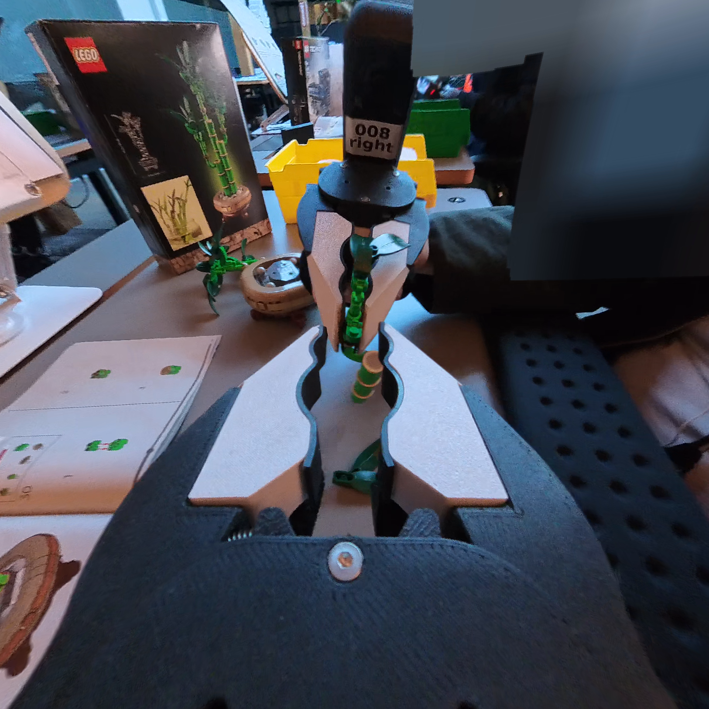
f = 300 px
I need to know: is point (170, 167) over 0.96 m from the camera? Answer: nope
